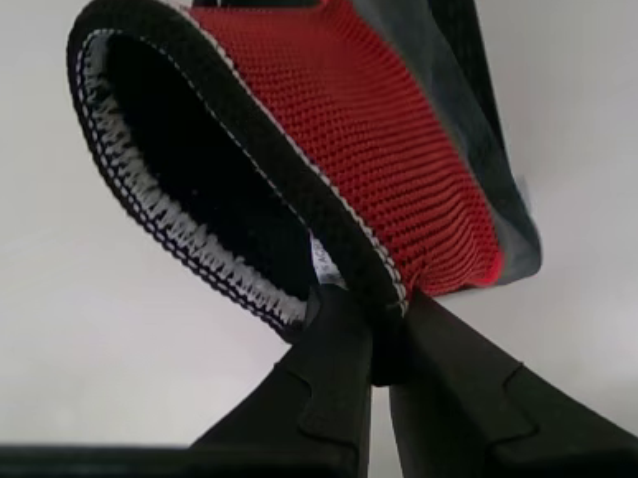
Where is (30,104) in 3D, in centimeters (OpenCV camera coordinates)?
(-16.9, -7.9, 36.8)

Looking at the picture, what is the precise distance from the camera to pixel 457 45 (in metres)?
0.303

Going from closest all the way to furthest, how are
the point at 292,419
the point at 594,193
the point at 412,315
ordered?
the point at 292,419 < the point at 412,315 < the point at 594,193

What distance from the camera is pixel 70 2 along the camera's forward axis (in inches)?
13.87

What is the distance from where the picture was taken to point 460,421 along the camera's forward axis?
65mm

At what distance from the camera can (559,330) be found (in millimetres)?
348

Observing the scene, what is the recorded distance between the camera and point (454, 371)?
0.072m

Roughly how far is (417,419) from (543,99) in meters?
0.283

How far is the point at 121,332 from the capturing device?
1.267 ft

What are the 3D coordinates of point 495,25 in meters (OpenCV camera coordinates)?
(0.090, -0.109, 0.324)

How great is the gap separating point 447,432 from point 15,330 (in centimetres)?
38.3

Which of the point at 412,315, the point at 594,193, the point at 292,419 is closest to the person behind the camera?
the point at 292,419

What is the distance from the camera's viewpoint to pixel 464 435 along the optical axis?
0.064 meters

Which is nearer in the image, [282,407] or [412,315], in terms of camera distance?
[282,407]

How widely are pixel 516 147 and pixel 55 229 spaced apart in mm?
269

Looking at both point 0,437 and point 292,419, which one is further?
point 0,437

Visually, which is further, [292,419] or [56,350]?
[56,350]

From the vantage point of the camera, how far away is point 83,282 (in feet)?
1.269

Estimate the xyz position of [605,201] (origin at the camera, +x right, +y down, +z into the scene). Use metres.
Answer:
(0.147, -0.019, 0.333)

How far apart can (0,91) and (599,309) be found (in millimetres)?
356

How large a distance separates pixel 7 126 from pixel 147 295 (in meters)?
0.130

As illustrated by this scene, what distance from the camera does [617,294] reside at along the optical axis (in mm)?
341

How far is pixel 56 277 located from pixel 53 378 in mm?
63
